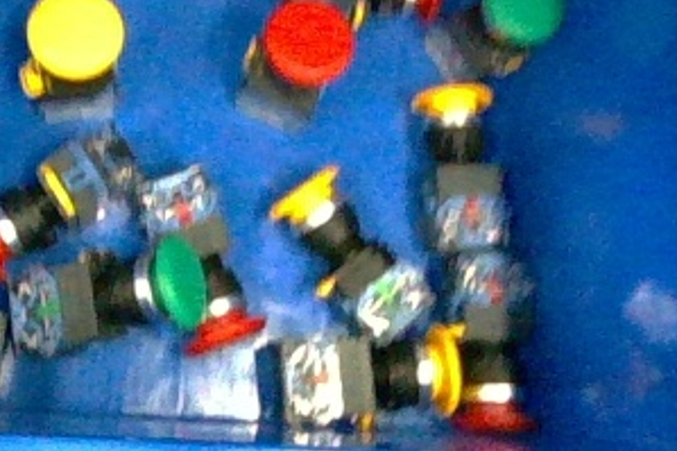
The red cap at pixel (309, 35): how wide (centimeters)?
3.6 centimeters.
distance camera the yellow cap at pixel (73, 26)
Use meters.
0.365 meters.
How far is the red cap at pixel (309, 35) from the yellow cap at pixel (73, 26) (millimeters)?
96 millimeters.
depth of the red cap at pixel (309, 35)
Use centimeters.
37.5 centimeters.
